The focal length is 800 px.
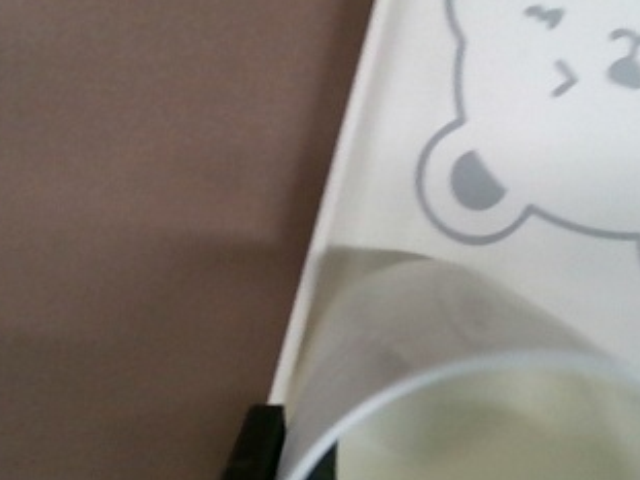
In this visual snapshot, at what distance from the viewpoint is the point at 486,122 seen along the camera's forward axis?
0.19 m

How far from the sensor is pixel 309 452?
0.13m

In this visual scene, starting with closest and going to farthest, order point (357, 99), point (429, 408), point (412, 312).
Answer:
point (412, 312)
point (357, 99)
point (429, 408)

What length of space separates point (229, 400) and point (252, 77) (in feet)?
0.26

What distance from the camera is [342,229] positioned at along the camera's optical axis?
7.59 inches

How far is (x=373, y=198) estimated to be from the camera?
0.632 ft

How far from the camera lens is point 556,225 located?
20.0cm

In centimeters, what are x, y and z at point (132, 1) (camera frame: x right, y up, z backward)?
(-4.4, 5.6, -18.3)

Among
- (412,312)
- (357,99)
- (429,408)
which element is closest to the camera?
(412,312)

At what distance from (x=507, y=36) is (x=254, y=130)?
6.6 cm

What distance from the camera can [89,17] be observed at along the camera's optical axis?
0.18 metres

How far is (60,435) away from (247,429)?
65 mm

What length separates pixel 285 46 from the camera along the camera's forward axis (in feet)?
0.62

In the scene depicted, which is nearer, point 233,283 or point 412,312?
point 412,312

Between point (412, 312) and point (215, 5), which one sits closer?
point (412, 312)

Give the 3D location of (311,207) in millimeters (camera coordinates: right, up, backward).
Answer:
(-2, 8, -197)

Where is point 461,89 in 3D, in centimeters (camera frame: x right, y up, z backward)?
(3.5, 3.7, -19.2)

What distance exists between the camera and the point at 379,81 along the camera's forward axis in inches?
7.43

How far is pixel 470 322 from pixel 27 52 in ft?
0.38

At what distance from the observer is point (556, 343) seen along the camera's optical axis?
0.15 m

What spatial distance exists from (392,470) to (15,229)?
0.361 feet

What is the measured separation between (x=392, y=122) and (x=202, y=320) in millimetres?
66

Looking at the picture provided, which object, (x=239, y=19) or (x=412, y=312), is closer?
(x=412, y=312)
